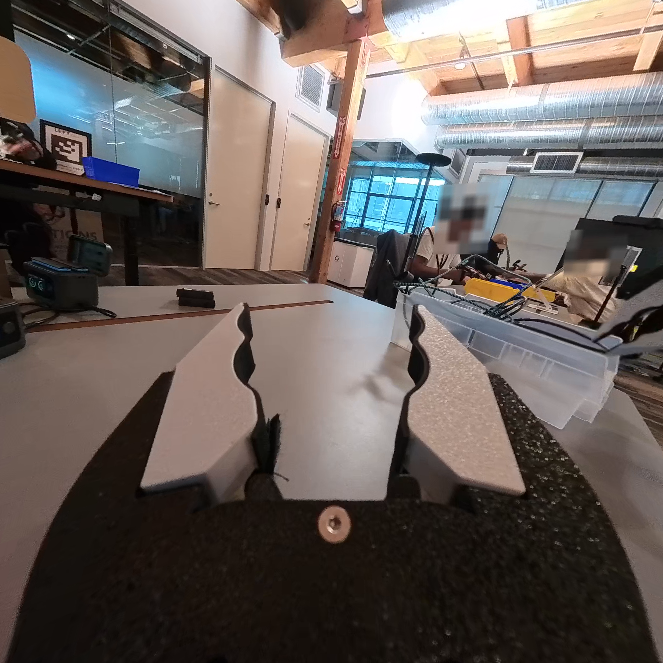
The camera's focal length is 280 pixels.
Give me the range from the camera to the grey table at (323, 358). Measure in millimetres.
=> Maybe 391 millimetres.
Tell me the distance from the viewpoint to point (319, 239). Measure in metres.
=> 3.833 metres, roughly.
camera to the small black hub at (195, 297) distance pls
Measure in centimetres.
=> 47.3 centimetres.
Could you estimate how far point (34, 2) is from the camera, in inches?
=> 88.1 inches from the camera.
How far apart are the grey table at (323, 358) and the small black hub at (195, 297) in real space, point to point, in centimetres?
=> Estimated: 25.3 centimetres.
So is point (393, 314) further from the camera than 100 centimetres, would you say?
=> No
